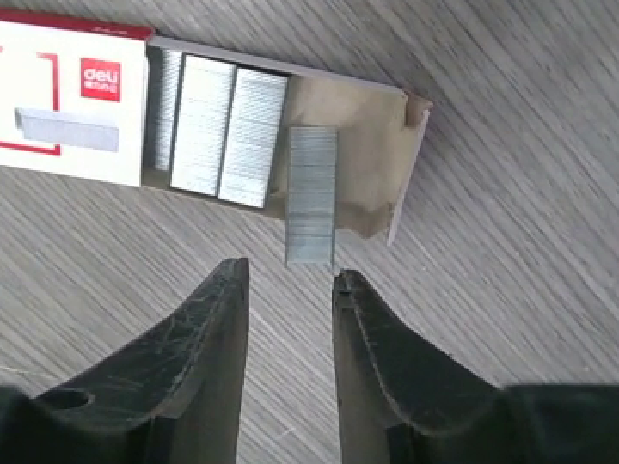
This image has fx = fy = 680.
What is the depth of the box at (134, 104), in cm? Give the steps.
Real size ≈ 4.0 cm
Edges: (120, 183), (149, 28)
Apparent size = √((149 − 120)² + (183 − 28)²) = 158 px
Distance from the camera = focal length × real size / apparent size = 680 × 4.0 / 158 = 17.2 cm
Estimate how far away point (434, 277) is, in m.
0.191
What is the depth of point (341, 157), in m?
0.175
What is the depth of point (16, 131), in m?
0.169
